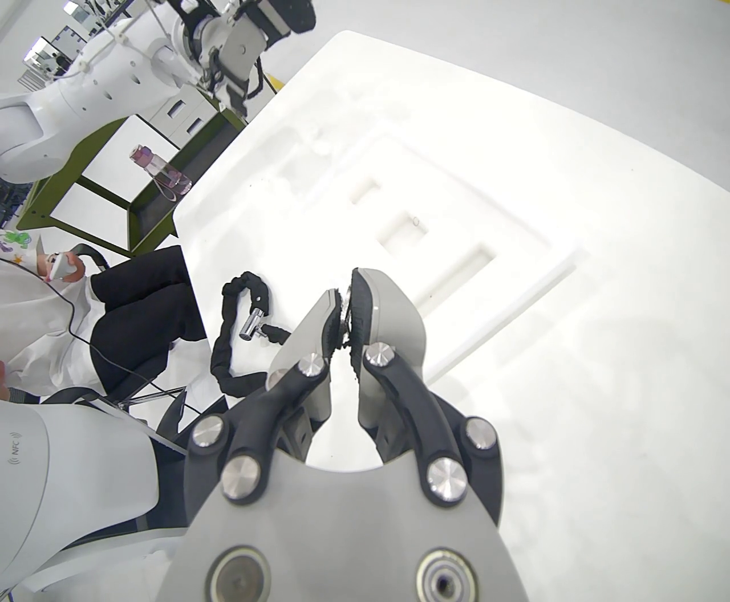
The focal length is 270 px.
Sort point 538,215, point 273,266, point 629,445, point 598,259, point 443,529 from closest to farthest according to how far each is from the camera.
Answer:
point 443,529 → point 629,445 → point 598,259 → point 538,215 → point 273,266

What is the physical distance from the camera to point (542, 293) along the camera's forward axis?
0.862 ft

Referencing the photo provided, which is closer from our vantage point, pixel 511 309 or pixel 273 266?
pixel 511 309

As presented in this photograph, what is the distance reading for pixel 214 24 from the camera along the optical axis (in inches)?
11.25

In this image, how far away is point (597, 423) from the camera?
21.5cm

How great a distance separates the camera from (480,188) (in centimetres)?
29.2

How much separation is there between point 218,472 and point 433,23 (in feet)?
6.988

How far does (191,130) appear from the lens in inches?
56.26

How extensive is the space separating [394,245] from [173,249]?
0.720 m

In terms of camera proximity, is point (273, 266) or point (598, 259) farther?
point (273, 266)

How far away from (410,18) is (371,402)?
225.8cm

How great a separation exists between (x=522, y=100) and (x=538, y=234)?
0.711 ft

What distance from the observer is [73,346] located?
2.235ft

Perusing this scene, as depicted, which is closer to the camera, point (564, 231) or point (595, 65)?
point (564, 231)

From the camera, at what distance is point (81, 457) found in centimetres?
33.6

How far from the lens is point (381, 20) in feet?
5.479

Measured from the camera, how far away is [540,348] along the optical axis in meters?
0.250

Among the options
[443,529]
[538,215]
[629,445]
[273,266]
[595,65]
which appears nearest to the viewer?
[443,529]

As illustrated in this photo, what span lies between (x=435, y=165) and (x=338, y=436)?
1.141ft

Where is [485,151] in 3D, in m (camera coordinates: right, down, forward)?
(0.166, -0.178, 0.337)

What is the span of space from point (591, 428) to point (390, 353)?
0.251 meters

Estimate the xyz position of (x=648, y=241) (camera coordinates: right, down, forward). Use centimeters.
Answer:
(27.4, -4.7, 23.1)

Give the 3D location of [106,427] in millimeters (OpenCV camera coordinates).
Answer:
(-384, 211, 398)
